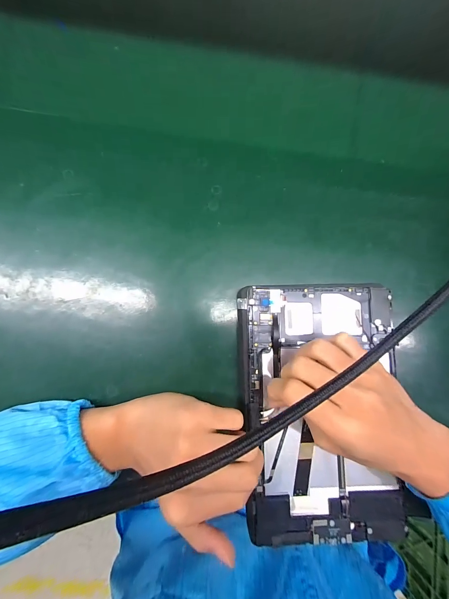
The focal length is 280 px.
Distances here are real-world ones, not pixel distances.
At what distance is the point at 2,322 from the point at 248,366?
0.263 metres

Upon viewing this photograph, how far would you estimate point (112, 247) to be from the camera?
30.8cm

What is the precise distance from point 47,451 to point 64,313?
0.132 meters

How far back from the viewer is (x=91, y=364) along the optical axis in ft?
0.957

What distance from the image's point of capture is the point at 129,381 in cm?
29.1

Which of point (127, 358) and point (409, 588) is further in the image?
point (409, 588)

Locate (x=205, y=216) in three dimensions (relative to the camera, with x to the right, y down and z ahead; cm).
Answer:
(-2.2, -9.5, 31.7)

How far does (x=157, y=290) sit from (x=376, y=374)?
225 mm

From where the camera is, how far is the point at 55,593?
0.869 metres

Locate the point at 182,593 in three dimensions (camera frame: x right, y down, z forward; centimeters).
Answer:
(-3.5, 24.6, 23.1)

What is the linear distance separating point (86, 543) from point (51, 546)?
107 mm

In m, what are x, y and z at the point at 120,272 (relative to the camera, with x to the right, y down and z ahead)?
(-0.114, -0.030, 0.305)

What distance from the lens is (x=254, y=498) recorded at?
26.1cm

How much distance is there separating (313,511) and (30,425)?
0.268 m

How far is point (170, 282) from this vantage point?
0.308 meters

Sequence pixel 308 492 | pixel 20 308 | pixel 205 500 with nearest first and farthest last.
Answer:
pixel 205 500, pixel 308 492, pixel 20 308

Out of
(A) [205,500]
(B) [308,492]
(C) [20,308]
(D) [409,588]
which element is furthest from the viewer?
(D) [409,588]

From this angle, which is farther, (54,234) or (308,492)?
(54,234)

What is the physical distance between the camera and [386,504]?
0.264 m

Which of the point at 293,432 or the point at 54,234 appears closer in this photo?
the point at 293,432

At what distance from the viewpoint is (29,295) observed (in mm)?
295

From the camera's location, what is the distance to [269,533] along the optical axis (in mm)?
257

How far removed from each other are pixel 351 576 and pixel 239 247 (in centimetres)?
35.9
